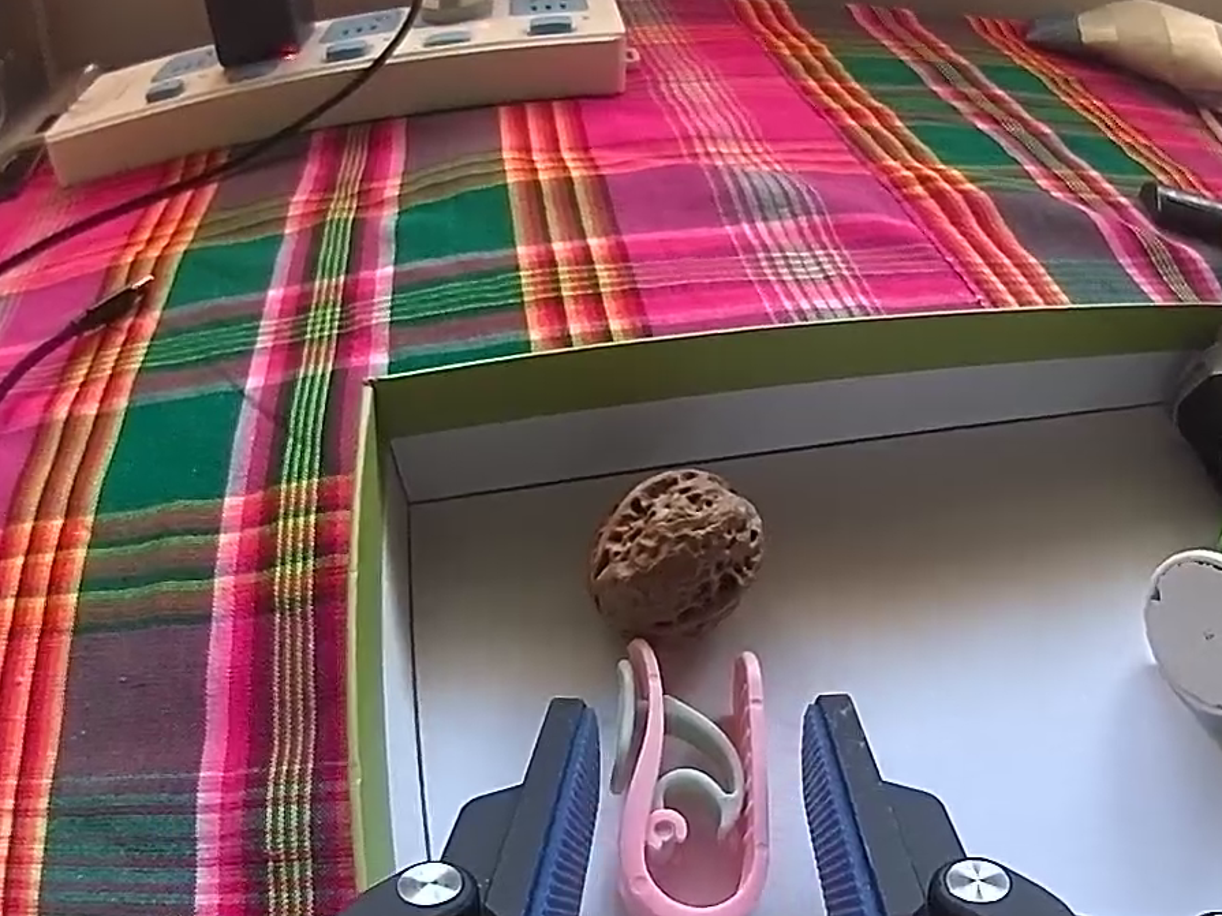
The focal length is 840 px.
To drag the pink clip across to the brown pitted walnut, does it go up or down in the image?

Up.

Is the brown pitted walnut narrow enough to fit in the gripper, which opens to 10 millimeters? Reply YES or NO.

NO.

